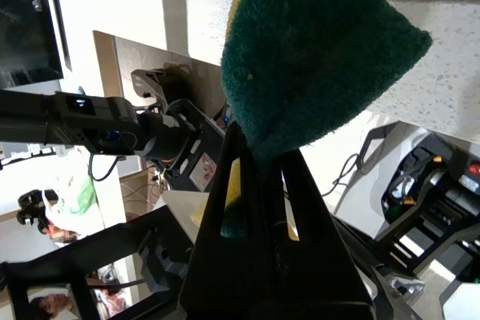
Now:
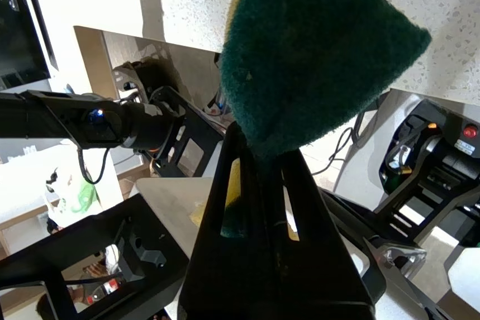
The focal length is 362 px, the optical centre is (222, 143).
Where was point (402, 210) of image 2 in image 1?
[402, 240]
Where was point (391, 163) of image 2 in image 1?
[394, 192]
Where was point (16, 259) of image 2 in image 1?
[45, 261]
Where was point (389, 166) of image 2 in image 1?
[391, 195]
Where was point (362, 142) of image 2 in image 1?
[367, 169]
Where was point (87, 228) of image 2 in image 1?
[113, 236]
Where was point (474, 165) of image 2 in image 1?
[476, 202]
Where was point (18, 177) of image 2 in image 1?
[17, 173]
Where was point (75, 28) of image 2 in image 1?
[94, 32]
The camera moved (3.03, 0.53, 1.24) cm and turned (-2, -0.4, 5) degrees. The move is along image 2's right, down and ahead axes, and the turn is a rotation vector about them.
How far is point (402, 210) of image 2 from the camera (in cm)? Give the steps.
In image 1: (402, 240)
Lens distortion: small
Corrected for the turn = (402, 240) rotated by (2, 0.4, -5) degrees = (411, 211)
Shift in x = 411 − 402 = 9 px, too small to triangulate
Depth by eye ≈ 92.8 cm
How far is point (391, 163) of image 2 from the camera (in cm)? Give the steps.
In image 1: (394, 192)
Lens distortion: small
Corrected for the turn = (394, 192) rotated by (2, 0.4, -5) degrees = (400, 164)
Shift in x = 400 − 391 = 9 px, too small to triangulate
Depth by eye ≈ 104.6 cm
